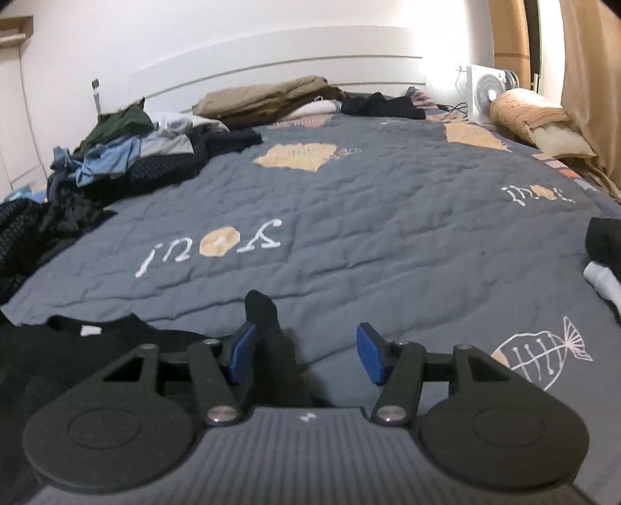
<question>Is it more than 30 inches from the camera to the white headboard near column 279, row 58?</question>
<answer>Yep.</answer>
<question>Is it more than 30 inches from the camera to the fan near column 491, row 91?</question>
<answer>Yep.</answer>
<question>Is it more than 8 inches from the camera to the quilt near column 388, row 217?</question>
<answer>Yep.</answer>
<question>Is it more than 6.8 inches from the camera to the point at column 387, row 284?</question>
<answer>Yep.</answer>
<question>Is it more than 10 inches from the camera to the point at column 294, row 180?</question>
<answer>Yep.</answer>
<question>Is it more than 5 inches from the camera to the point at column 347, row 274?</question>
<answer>Yep.</answer>
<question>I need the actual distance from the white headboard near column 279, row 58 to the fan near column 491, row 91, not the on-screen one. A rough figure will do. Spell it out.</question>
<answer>Forty-seven inches.</answer>
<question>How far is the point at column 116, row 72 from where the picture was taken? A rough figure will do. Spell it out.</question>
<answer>Fifty inches.</answer>
